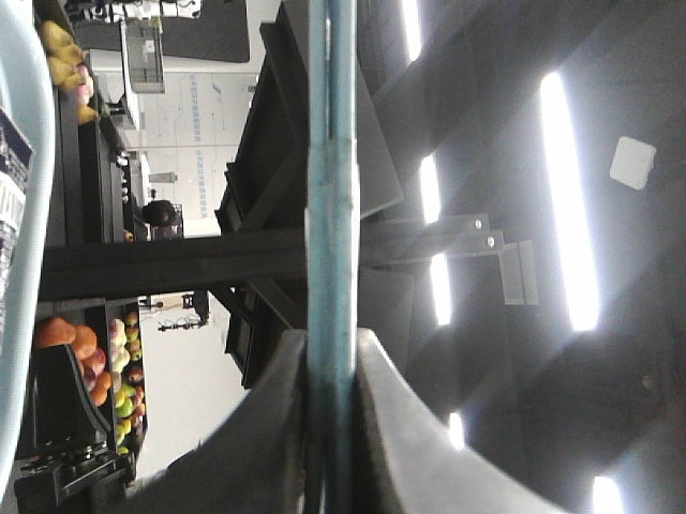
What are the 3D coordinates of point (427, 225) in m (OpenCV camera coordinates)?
(0.171, -0.017, 0.940)

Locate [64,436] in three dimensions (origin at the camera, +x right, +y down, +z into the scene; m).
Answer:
(-0.184, 0.140, 0.373)

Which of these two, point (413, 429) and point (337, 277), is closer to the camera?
point (413, 429)

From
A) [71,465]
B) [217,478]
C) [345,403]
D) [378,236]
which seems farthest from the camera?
[378,236]

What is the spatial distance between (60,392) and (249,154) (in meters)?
0.99

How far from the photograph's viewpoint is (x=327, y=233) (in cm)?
9.6

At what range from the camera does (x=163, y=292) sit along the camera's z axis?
797 millimetres

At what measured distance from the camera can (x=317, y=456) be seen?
94 millimetres

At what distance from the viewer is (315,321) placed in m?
0.09

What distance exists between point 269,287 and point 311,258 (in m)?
0.70

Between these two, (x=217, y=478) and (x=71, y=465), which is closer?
(x=217, y=478)

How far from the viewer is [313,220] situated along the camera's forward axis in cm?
9.8

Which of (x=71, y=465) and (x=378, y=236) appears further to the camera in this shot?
(x=378, y=236)

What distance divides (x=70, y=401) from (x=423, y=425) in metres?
0.37

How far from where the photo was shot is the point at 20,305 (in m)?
0.31

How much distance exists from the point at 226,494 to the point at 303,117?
84.8 centimetres

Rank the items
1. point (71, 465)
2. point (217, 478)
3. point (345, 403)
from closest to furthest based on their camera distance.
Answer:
point (217, 478) < point (345, 403) < point (71, 465)

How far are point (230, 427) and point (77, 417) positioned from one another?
0.35 m

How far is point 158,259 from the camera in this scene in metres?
0.83

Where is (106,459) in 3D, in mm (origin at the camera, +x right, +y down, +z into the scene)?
(-161, 162, 388)

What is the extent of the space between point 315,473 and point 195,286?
2.459ft

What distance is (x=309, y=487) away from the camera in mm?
89

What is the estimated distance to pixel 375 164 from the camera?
94.7 cm
